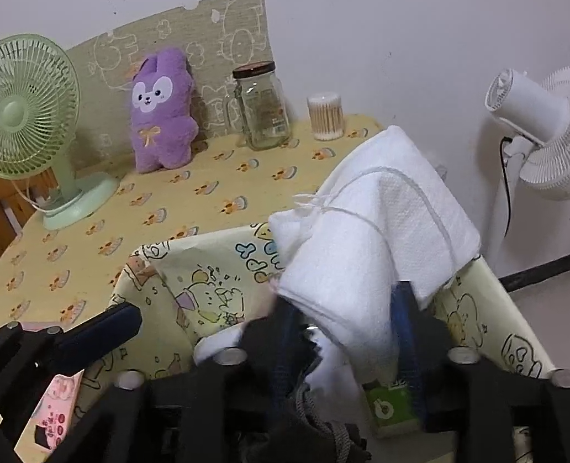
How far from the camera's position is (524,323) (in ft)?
0.345

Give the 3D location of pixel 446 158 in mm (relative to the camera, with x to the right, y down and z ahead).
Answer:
(360, -164, 694)

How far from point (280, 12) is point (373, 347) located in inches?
24.02

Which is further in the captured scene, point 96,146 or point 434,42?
point 96,146

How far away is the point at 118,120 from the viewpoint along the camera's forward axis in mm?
636

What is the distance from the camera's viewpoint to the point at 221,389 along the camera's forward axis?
0.237ft

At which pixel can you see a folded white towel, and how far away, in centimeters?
[375,235], 10.5 centimeters

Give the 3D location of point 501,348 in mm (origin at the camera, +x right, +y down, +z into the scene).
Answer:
(86, 50, 113)

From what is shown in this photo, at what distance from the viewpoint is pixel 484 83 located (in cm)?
58.7

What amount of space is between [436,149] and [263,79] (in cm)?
41.7

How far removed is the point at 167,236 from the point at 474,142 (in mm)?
666

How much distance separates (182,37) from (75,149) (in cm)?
35.8

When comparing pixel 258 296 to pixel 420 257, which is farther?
pixel 258 296

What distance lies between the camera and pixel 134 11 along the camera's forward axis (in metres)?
0.511

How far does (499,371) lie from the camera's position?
0.222ft

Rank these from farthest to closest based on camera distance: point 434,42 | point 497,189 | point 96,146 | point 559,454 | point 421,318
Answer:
point 497,189, point 96,146, point 434,42, point 421,318, point 559,454

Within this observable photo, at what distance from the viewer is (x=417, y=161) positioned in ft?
0.403

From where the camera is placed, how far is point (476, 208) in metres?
0.774
